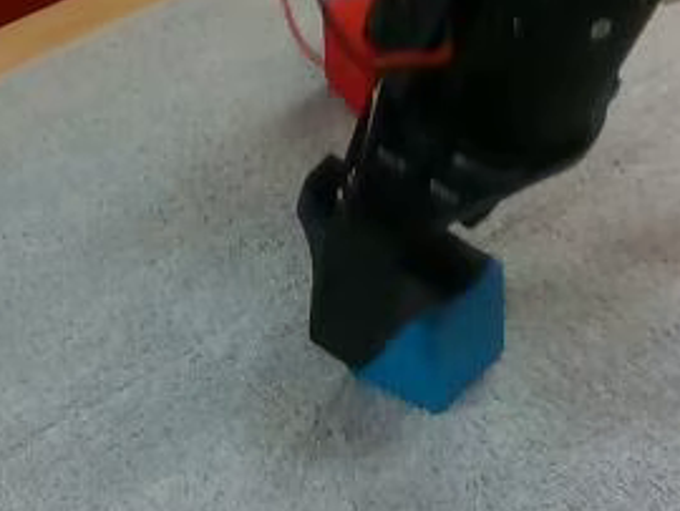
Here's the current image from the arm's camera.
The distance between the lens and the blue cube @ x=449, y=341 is 47 centimetres.
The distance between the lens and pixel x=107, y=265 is 56 centimetres.
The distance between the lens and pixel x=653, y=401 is 49 centimetres.
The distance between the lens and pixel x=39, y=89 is 66 centimetres.
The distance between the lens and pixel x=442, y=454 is 48 centimetres.
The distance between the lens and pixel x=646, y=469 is 47 centimetres.
